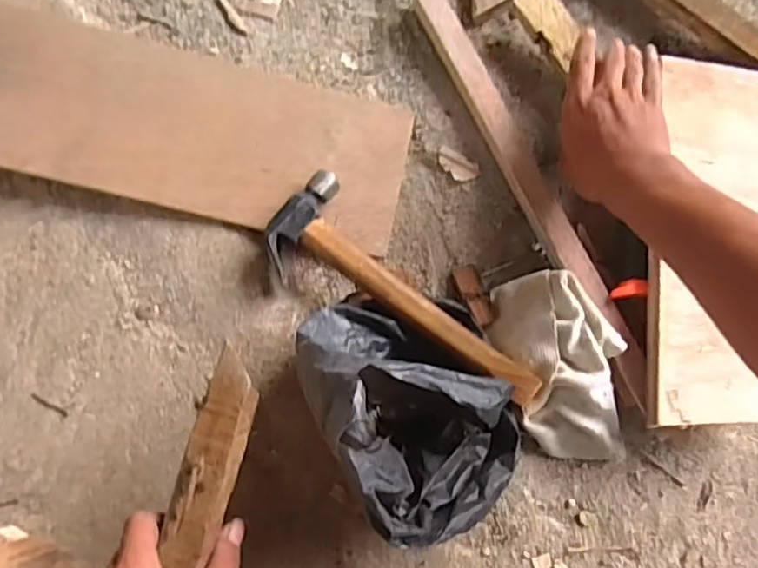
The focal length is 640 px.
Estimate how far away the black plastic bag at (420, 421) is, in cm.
46.3
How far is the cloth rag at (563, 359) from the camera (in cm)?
53.1
